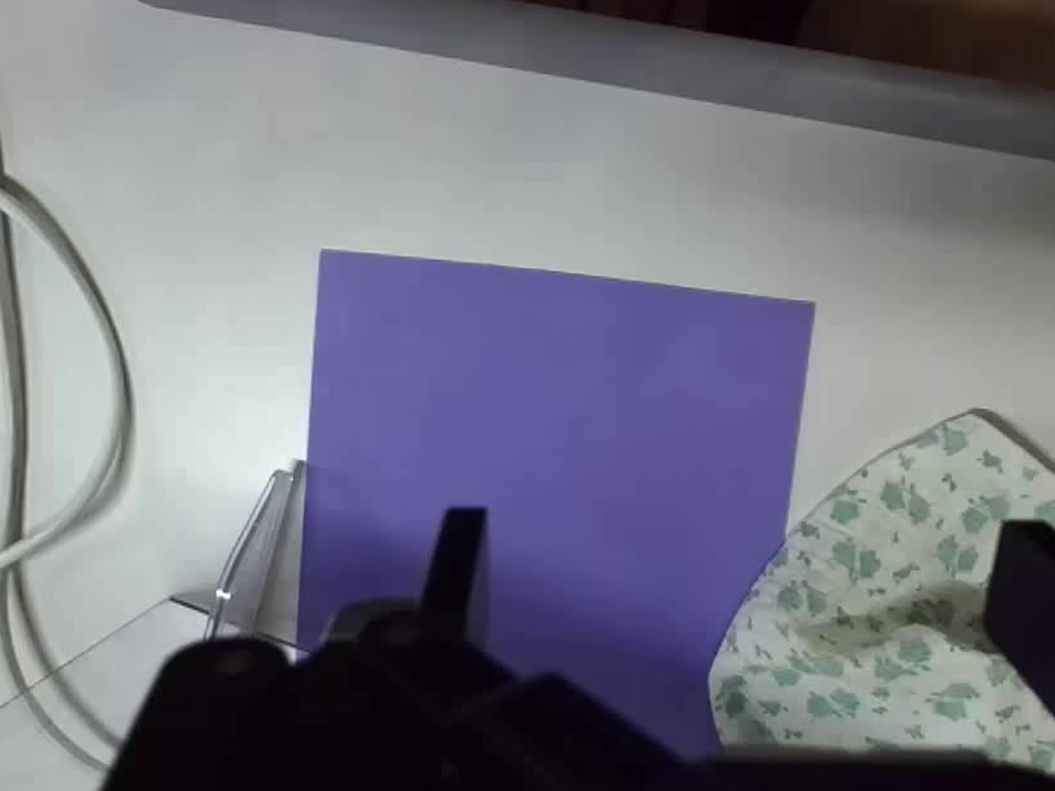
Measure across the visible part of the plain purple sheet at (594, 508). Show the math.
Physical size ~ 25.4 cm
Endpoints: (307, 475), (784, 531)
Apparent size = sqrt((784 - 307)**2 + (531 - 475)**2) = 480 px
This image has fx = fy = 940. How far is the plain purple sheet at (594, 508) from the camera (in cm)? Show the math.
Depth = focal length * physical size / apparent size = 940 * 25.4 / 480 = 49.7 cm
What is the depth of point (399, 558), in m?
0.505
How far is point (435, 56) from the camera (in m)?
0.467
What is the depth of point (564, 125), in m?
0.465
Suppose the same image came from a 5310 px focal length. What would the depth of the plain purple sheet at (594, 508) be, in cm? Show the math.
Depth = focal length * physical size / apparent size = 5310 * 25.4 / 480 = 281.0 cm
